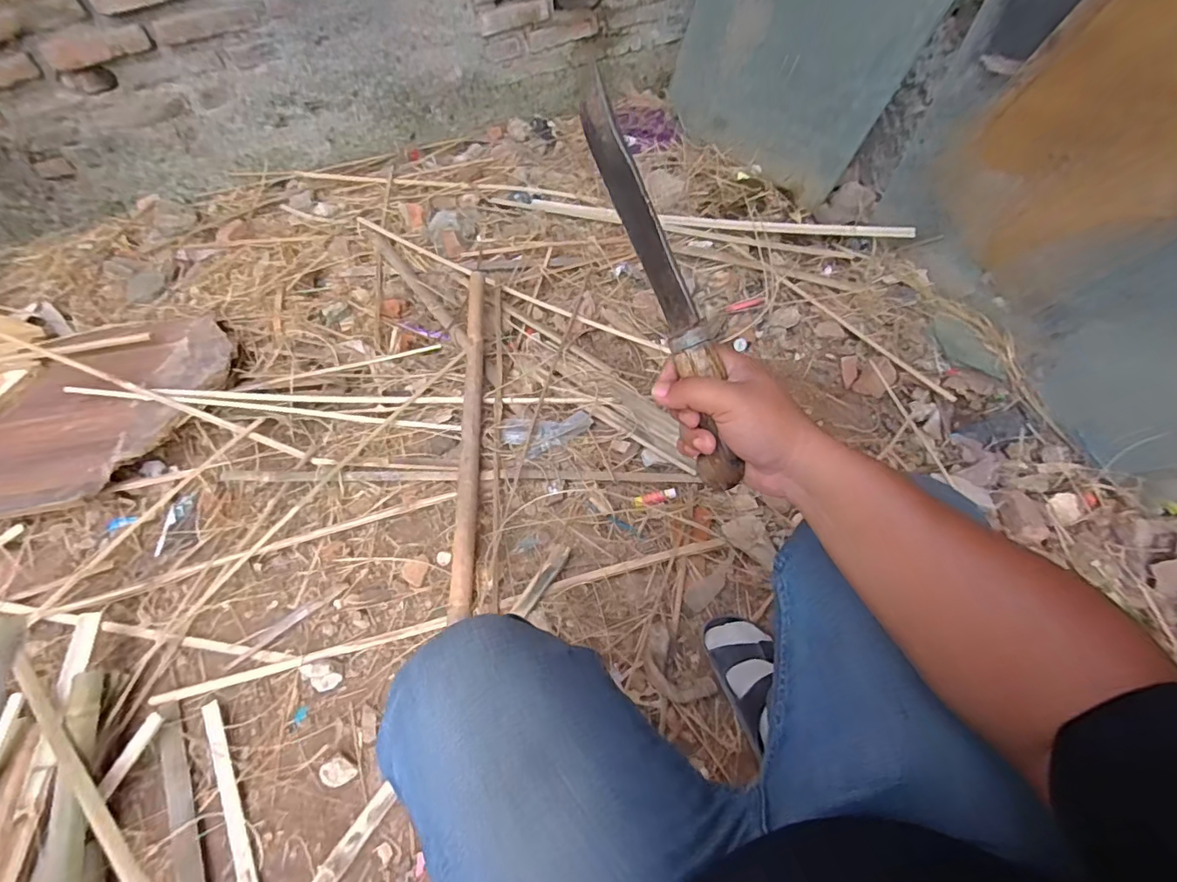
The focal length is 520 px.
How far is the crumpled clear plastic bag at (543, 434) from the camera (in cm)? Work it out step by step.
Edges: (501, 436), (592, 424)
True size: about 17.8 cm
Apparent size = sqrt((592 - 501)^2 + (436 - 424)^2) = 92 px
Depth = focal length * true size / apparent size = 520 * 17.8 / 92 = 100.6 cm
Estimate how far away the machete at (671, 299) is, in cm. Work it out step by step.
Edges: (590, 60), (733, 487)
True size: about 34.1 cm
Apparent size = sqrt((733 - 590)^2 + (487 - 60)^2) = 450 px
Depth = focal length * true size / apparent size = 520 * 34.1 / 450 = 39.4 cm
